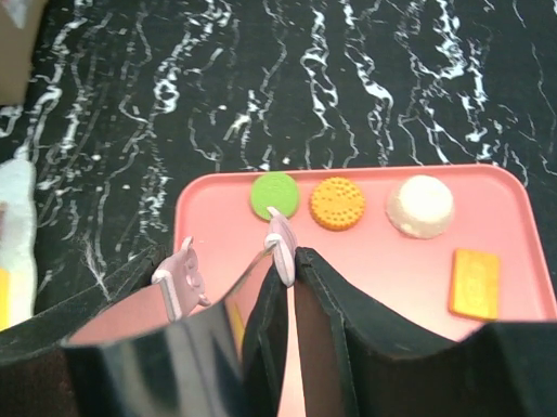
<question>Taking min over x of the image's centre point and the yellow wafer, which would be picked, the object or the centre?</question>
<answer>The centre</answer>
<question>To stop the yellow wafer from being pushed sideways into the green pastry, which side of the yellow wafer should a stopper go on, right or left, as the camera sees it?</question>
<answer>Left</answer>
